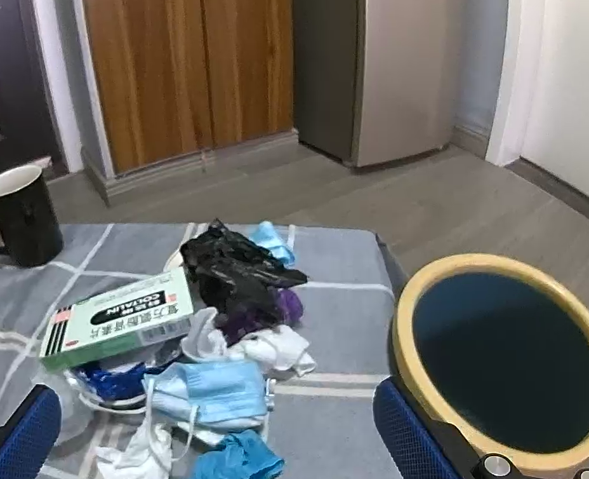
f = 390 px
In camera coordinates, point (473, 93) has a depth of 53 inches.
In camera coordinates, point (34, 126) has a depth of 45 inches.
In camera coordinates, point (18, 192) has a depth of 14 inches.
